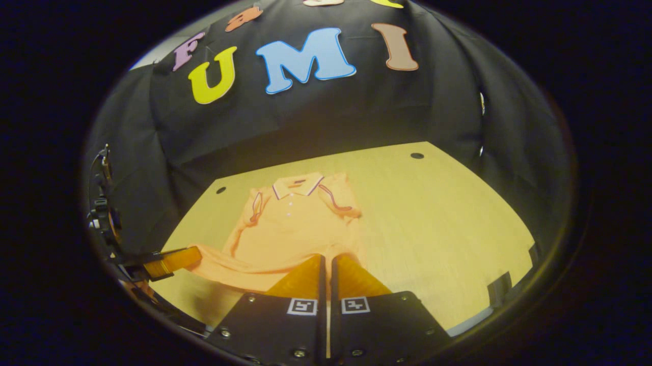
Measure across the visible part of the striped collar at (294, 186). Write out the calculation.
True size: about 15.6 cm
Edge pixels: (273, 190), (319, 182)
Apparent size = sqrt((319 - 273)^2 + (190 - 182)^2) = 47 px
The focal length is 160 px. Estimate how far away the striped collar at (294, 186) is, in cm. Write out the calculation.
Distance = focal length * true size / apparent size = 160 * 15.6 / 47 = 53.1 cm
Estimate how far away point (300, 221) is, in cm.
38.4
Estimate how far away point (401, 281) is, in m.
0.208
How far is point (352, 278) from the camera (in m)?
0.096
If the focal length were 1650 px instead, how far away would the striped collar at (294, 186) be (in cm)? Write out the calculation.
Distance = focal length * true size / apparent size = 1650 * 15.6 / 47 = 547.7 cm
